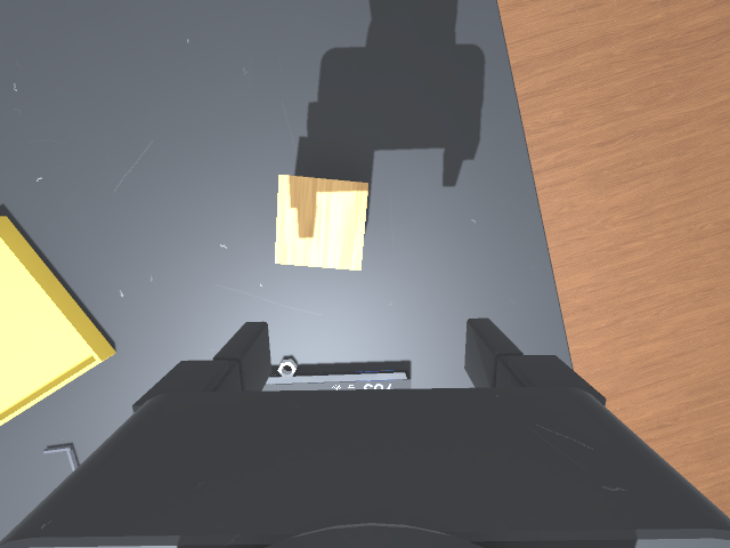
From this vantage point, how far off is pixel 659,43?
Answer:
roughly 867 mm
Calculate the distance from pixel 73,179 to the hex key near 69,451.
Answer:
roughly 225 mm
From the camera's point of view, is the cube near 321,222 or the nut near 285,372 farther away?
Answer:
the nut
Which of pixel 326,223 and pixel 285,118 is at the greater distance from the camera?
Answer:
pixel 285,118
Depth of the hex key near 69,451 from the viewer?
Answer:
roughly 298 mm
